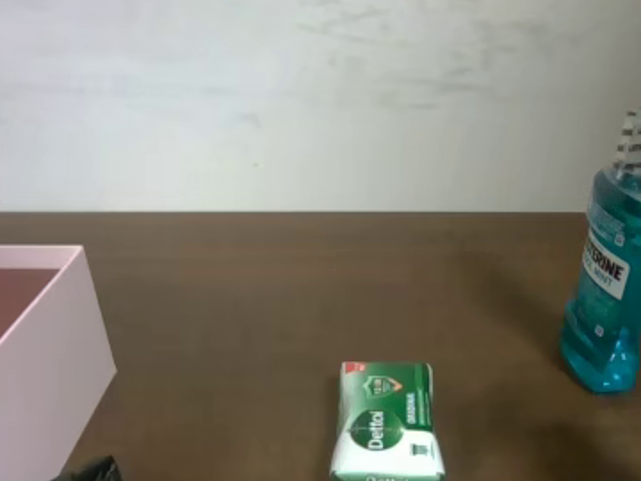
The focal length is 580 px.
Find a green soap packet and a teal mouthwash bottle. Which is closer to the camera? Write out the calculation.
Green soap packet: at (385, 467), depth ≈ 28.5 cm
Teal mouthwash bottle: at (634, 212), depth ≈ 32.8 cm
Comparison: 28.5 < 32.8
Closer: green soap packet
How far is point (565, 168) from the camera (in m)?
0.627
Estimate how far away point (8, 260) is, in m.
0.333
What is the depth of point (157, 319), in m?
0.435
